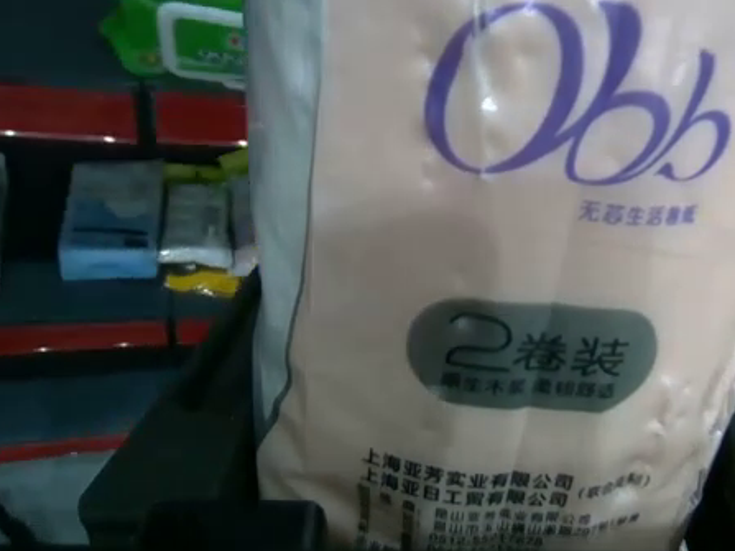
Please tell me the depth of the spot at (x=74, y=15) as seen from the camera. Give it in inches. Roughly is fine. 17 inches
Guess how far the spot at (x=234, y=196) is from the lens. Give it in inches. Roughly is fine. 34 inches
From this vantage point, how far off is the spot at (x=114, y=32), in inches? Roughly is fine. 15 inches
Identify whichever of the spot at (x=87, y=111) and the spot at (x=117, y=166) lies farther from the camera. the spot at (x=117, y=166)
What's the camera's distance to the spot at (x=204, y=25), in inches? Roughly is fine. 14 inches
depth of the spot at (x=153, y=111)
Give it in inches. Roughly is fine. 16 inches
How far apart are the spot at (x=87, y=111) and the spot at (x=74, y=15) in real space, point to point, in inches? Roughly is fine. 4 inches
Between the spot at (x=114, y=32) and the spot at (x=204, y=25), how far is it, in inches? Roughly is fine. 3 inches
